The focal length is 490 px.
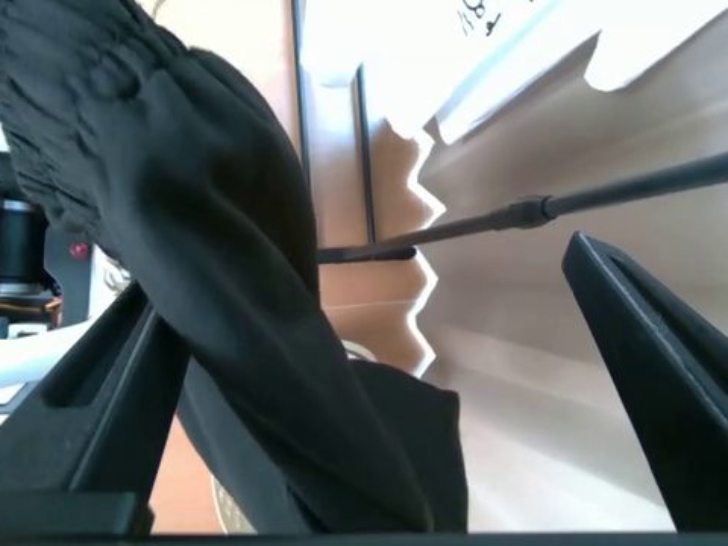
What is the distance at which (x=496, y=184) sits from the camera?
969mm

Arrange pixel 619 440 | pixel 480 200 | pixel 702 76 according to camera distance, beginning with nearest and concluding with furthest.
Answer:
pixel 702 76
pixel 619 440
pixel 480 200

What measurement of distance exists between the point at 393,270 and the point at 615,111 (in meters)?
0.744

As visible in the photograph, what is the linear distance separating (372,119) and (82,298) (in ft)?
2.651

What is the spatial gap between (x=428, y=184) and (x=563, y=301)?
1.925 ft

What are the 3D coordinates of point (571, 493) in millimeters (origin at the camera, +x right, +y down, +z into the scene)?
(363, 388, 861)

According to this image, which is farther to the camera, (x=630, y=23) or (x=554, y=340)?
(x=554, y=340)

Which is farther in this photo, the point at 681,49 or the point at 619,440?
the point at 619,440

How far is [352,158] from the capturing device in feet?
4.188

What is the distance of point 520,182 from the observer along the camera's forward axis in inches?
34.80

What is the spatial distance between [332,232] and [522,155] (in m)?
0.549

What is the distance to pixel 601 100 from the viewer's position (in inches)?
26.56

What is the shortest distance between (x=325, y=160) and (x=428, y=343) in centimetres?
57.7

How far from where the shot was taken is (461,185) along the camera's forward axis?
1.117 metres

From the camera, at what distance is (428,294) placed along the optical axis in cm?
133.1

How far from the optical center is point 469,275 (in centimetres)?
110.3

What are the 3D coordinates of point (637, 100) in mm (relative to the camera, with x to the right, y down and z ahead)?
(338, -213, 607)

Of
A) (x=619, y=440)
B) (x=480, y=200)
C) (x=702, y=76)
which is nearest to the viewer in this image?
(x=702, y=76)

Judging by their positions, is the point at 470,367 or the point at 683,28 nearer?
the point at 683,28

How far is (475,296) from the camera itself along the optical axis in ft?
3.564

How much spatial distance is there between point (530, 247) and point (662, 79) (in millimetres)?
356

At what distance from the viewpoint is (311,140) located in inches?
49.25

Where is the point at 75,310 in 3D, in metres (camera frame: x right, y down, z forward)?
(-0.535, 0.069, 0.883)
